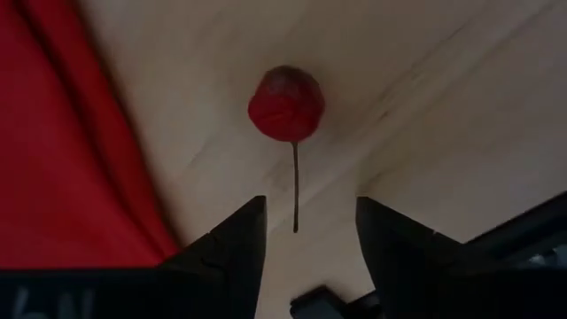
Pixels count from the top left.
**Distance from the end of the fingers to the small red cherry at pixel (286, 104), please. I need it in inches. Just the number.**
2

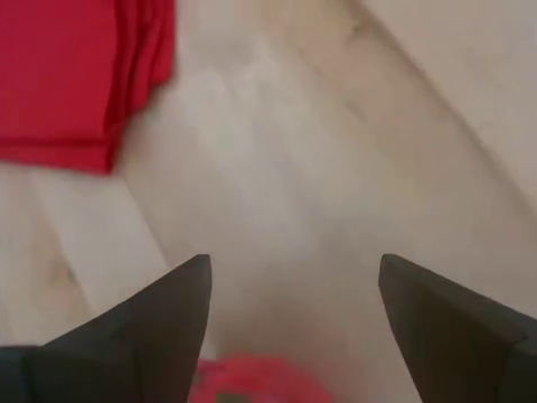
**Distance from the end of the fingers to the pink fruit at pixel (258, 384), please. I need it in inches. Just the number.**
3

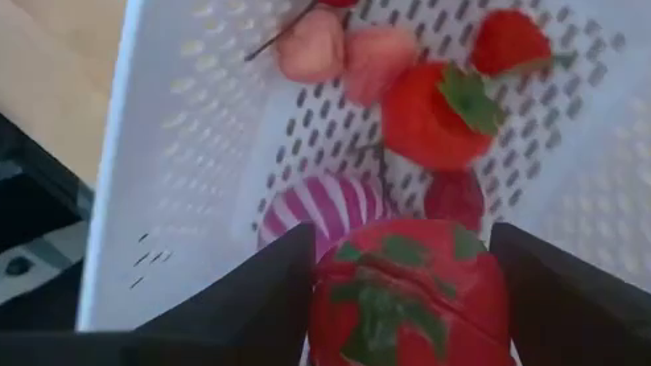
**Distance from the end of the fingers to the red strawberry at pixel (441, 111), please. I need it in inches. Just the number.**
2

